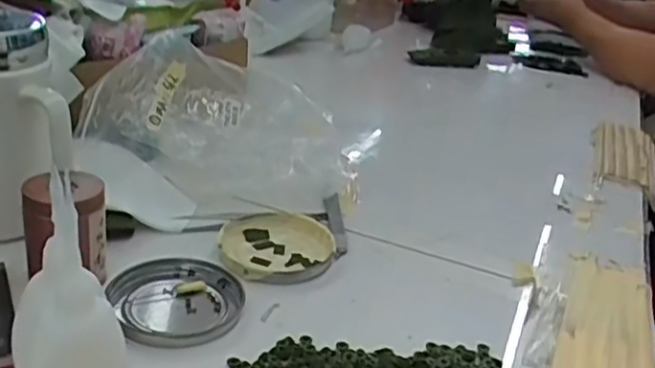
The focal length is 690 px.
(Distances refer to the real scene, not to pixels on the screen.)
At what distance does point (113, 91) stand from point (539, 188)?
678 mm

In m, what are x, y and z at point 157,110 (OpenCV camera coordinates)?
(-0.132, -0.057, 0.535)

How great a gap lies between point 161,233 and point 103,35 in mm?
203

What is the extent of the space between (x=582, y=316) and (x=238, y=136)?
29.4 centimetres

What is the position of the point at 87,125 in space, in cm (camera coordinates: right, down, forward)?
(-18.1, -4.4, 52.1)

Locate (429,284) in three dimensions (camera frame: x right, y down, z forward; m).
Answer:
(0.070, 0.069, 0.477)

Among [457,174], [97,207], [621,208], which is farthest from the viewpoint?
[457,174]

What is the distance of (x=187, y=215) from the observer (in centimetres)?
51.4

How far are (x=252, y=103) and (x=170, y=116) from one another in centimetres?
7.3

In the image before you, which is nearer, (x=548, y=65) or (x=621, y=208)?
(x=621, y=208)

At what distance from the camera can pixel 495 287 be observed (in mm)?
473

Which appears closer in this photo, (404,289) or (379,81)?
(404,289)

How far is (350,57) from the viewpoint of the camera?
1095 millimetres

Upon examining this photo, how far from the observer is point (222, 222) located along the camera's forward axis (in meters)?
0.499

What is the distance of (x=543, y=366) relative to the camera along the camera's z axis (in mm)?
398

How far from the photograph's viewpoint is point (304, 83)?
1122 mm

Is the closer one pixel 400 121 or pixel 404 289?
pixel 404 289

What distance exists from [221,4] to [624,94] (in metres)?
0.644

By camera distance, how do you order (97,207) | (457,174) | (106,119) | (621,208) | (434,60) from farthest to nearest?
(457,174) > (434,60) > (621,208) > (106,119) > (97,207)

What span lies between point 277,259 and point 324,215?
79 millimetres

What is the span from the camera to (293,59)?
1094mm

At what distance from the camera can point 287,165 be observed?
22.55 inches

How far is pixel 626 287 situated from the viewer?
48.6 cm
